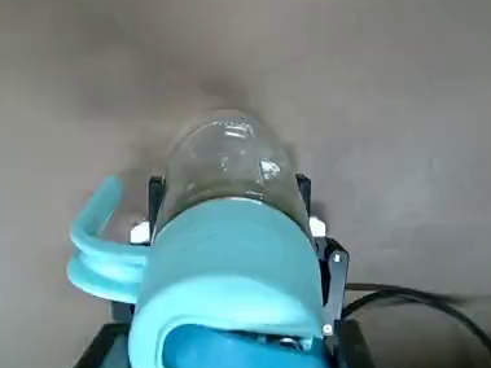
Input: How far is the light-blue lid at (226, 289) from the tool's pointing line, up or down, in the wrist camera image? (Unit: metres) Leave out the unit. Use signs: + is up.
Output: 0.022
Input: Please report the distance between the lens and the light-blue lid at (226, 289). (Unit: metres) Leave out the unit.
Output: 0.135
